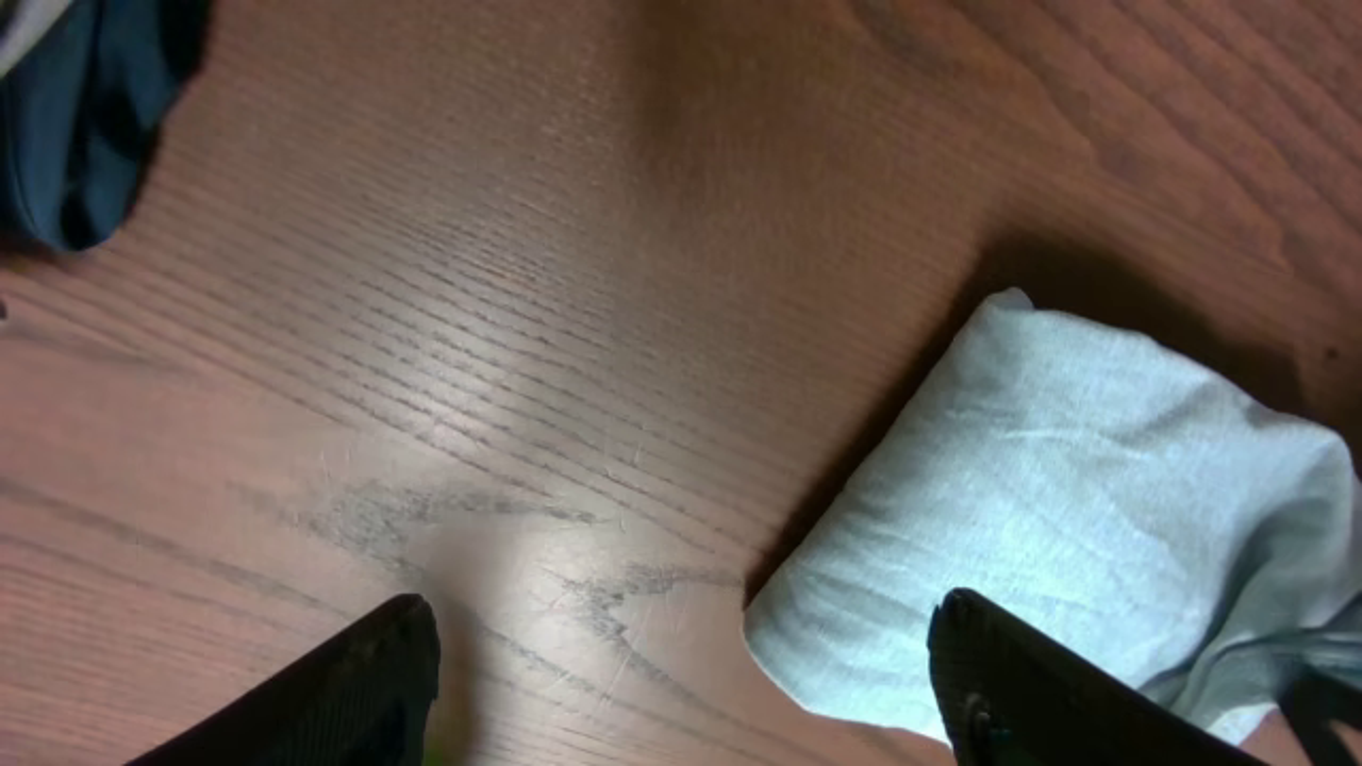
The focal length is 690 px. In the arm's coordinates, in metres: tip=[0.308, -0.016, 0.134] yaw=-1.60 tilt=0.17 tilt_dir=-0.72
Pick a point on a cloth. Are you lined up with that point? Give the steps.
Cloth: at (1086, 486)
Spot straight below the gripper: (637, 345)
Offset right in the image: about 0.136 m
Offset up in the image: about -0.035 m
Image right, in the arm's axes = (cos(yaw), sin(yaw)) = (cos(-1.60), sin(-1.60)) = (-0.029, -1.000)
Image up, in the arm's axes = (-sin(yaw), cos(yaw)) = (1.000, -0.029)
Move = offset right * image right + offset up * image up = 0.136 * (-0.029, -1.000) + (-0.035) * (1.000, -0.029) = (-0.039, -0.135) m
Goal = tip + move = (0.308, -0.016) + (-0.039, -0.135) = (0.269, -0.151) m
Distance to move = sqrt((-0.039)^2 + (-0.135)^2) = 0.141 m
Lined up (within 0.02 m)? 0.141 >= 0.02, so no
